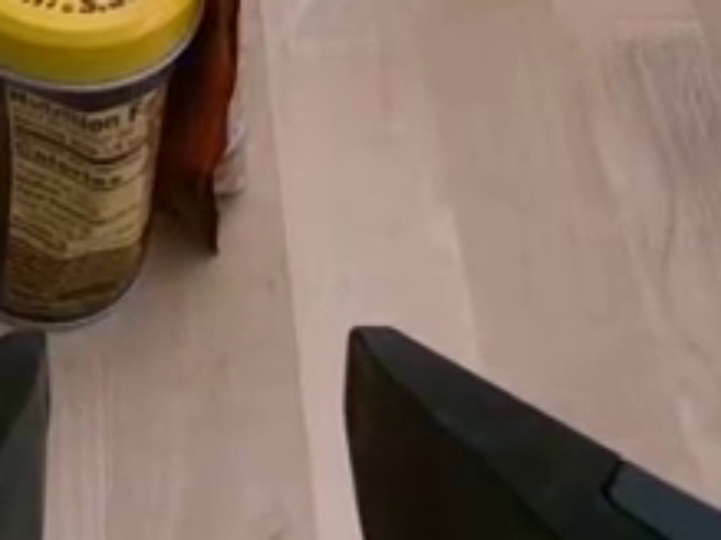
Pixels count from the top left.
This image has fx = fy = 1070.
10 in — is the orange-brown packet at x=218, y=47 closer than that to the camera?
yes

How far does the spot at pixel x=482, y=225 lie from the point of view of this shot? Answer in a sentence.
The camera is separated from the spot at pixel x=482, y=225 by 11.9 in.

Could you estimate how far the yellow-lidded jar at x=64, y=87 is from the camera? Answer in a sentence.
Seen from the camera, the yellow-lidded jar at x=64, y=87 lies at a depth of 6.8 in.

Less than 30 in between the lens and the spot at pixel x=551, y=4?
yes

Find the depth of the spot at pixel x=367, y=278. Answer in a sentence.
The camera is separated from the spot at pixel x=367, y=278 by 11.2 in.

what's the real distance the yellow-lidded jar at x=64, y=87 to the orange-brown packet at x=218, y=47
Answer in a sentence.
Measured point to point, the yellow-lidded jar at x=64, y=87 and the orange-brown packet at x=218, y=47 are 1.5 in apart.

How far does the camera sit from the spot at pixel x=278, y=93? Answer in a sentence.
Seen from the camera, the spot at pixel x=278, y=93 lies at a depth of 12.1 in.

